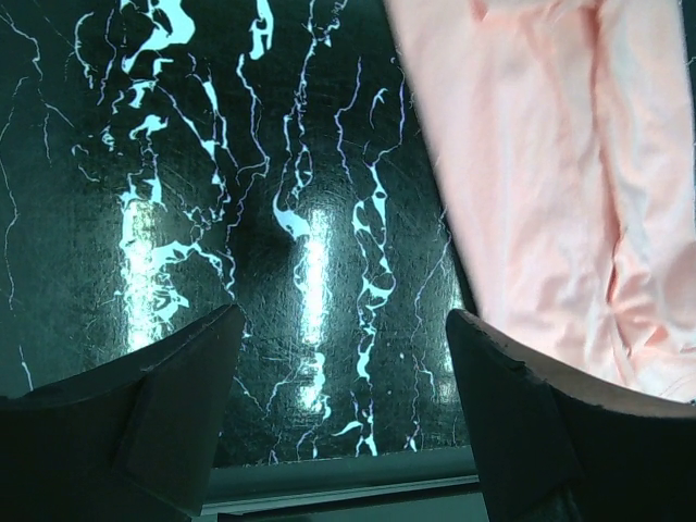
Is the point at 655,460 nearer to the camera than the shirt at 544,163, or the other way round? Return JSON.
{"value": "point at 655,460"}

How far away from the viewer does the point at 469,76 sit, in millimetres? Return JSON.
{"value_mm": 300}

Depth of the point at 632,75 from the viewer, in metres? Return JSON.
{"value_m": 0.329}

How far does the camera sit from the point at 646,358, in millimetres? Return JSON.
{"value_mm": 360}

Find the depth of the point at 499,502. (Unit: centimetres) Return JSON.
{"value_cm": 10.0}

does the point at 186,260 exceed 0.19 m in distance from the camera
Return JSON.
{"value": true}

